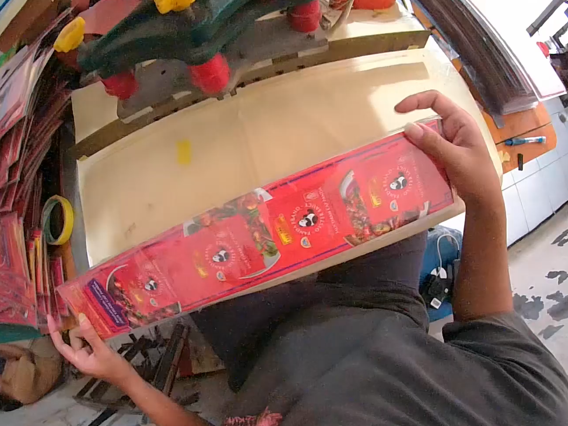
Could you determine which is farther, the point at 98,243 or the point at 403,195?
the point at 98,243

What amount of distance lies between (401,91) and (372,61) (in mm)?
67

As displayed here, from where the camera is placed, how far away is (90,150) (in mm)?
348

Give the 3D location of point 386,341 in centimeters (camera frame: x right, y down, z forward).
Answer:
(12.6, 16.2, 29.4)

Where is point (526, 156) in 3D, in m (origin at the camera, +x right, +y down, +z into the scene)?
(0.425, -0.100, 0.324)

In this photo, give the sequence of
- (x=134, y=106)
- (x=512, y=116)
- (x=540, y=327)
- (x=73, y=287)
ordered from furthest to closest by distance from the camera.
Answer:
(x=540, y=327), (x=512, y=116), (x=73, y=287), (x=134, y=106)

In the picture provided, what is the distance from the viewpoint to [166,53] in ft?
0.652

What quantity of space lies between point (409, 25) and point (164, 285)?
56.8 centimetres

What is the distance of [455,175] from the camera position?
0.241 metres

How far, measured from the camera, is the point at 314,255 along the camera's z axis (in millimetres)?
301

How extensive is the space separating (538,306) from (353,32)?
0.868 metres

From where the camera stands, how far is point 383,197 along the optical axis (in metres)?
0.278

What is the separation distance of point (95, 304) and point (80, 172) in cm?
23.7

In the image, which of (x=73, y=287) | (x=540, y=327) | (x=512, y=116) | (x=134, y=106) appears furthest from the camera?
(x=540, y=327)

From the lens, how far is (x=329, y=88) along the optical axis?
35.3 cm

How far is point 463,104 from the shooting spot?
13.23 inches

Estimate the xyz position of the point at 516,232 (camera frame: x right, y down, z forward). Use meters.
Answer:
(1.314, 0.115, 1.107)

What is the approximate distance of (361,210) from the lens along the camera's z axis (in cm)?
28.3

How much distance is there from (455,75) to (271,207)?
0.377 m

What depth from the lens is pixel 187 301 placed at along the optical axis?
0.313m

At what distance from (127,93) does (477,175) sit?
0.390m

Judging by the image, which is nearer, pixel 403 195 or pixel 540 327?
pixel 403 195

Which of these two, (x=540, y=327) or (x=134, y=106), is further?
(x=540, y=327)
